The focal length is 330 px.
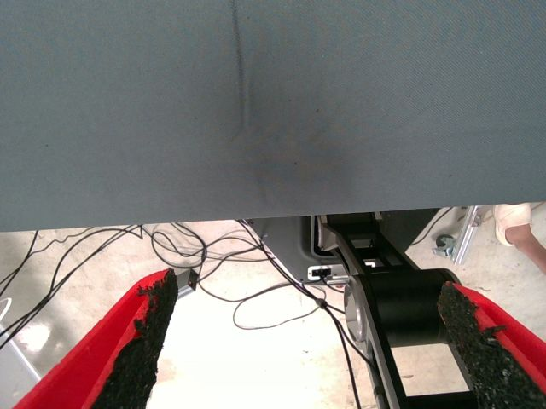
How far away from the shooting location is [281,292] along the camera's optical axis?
150.1 centimetres

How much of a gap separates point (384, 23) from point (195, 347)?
176.5 centimetres

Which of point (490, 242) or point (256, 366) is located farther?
point (256, 366)

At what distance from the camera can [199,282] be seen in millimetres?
1443

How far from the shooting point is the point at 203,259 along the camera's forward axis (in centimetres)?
136.3

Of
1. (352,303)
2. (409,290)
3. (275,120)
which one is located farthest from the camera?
(352,303)

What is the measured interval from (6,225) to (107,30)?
163mm

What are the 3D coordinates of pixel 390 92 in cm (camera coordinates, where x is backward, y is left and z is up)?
(-20.5, -6.9, 7.2)

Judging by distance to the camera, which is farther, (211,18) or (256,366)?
(256,366)

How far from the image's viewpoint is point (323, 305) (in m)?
0.845

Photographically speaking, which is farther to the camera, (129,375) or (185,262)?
(185,262)

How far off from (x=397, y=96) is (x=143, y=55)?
153mm

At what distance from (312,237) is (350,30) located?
0.783 m

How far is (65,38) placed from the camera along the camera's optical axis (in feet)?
0.584

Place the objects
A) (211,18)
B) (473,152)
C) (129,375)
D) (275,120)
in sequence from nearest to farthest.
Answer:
(129,375) → (211,18) → (275,120) → (473,152)

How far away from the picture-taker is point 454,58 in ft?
0.644

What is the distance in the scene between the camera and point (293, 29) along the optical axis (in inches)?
7.18

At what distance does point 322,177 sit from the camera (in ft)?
0.764

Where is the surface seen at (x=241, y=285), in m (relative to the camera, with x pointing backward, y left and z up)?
(-1.464, 0.163, -0.344)

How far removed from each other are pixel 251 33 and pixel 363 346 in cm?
48.1

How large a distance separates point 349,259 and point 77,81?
606 mm

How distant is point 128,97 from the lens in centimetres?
19.6

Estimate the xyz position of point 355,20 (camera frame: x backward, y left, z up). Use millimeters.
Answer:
(-182, -42, 104)
